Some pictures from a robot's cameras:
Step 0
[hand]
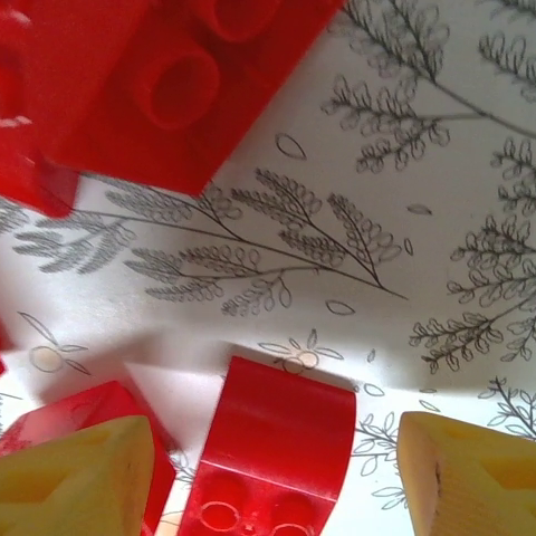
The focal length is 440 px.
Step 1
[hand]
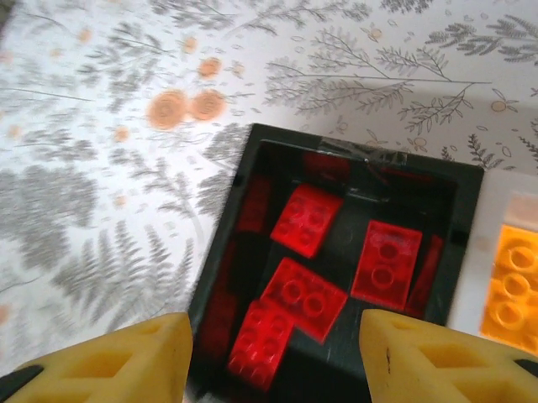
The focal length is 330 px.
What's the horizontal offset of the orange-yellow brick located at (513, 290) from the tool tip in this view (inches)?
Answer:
Right by 5.3 inches.
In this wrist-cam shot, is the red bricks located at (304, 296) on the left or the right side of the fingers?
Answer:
Right.
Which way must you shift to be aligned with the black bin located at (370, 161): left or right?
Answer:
Right.
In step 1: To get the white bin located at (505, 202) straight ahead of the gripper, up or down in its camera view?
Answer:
Up.
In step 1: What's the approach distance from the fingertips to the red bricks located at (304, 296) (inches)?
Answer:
3.8 inches.
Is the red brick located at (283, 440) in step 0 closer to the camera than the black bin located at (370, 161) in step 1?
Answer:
Yes.
